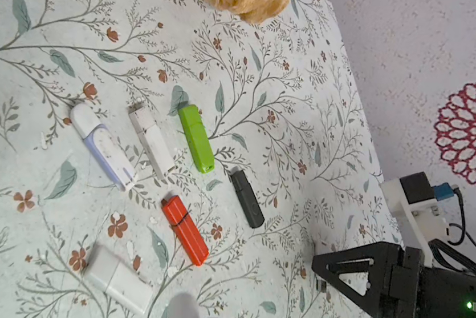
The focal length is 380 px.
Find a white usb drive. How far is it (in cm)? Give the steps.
Pixel: (141, 117)
Edges: (135, 104), (167, 172)
Apparent size = √((167 - 135)² + (172 - 104)²) = 75 px
Actual size ≈ 5.9 cm
Distance from the camera = focal length · actual size / apparent size = 380 · 5.9 / 75 = 29.9 cm
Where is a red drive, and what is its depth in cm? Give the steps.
Pixel: (175, 210)
Edges: (168, 199), (203, 262)
Apparent size = √((203 - 168)² + (262 - 199)²) = 72 px
Actual size ≈ 5.9 cm
Distance from the camera = focal length · actual size / apparent size = 380 · 5.9 / 72 = 31.1 cm
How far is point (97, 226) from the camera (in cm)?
27.2
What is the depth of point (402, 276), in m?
0.36
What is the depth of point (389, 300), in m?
0.37
